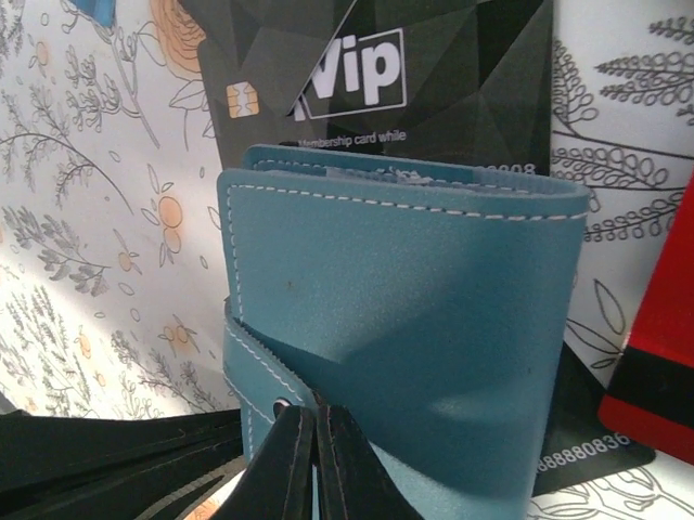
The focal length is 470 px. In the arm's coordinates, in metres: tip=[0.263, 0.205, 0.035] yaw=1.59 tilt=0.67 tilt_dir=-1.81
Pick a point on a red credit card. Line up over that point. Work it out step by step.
Red credit card: at (684, 403)
Going straight down, the gripper lands at: (391, 373)
Offset right in the image ~ 0.056 m
Offset up in the image ~ 0.015 m (measured parallel to the ground, though from here the point appears below the landing spot)
Image right, in the arm's axes = (cos(yaw), sin(yaw)) = (cos(1.59), sin(1.59)) = (-0.019, 1.000)
Image up, in the arm's axes = (-sin(yaw), cos(yaw)) = (-1.000, -0.019)
Move = offset right * image right + offset up * image up = 0.056 * (-0.019, 1.000) + 0.015 * (-1.000, -0.019) = (-0.016, 0.056) m
New position = tip + move = (0.263, 0.205) + (-0.016, 0.056) = (0.247, 0.261) m
Distance to move = sqrt((-0.016)**2 + 0.056**2) = 0.058 m
Lined up already (within 0.02 m)? 0.058 >= 0.02, so no
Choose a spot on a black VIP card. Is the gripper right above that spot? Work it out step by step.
Black VIP card: at (423, 87)
Going straight down, the gripper lands at: (391, 373)
Offset right in the image ~ 0.007 m
Offset up in the image ~ 0.067 m
Image right, in the arm's axes = (cos(yaw), sin(yaw)) = (cos(1.59), sin(1.59)) = (-0.019, 1.000)
Image up, in the arm's axes = (-sin(yaw), cos(yaw)) = (-1.000, -0.019)
Move = offset right * image right + offset up * image up = 0.007 * (-0.019, 1.000) + 0.067 * (-1.000, -0.019) = (-0.067, 0.006) m
New position = tip + move = (0.263, 0.205) + (-0.067, 0.006) = (0.196, 0.211) m
Distance to move = sqrt((-0.067)**2 + 0.006**2) = 0.067 m
Lined up (within 0.02 m)? 0.067 >= 0.02, so no
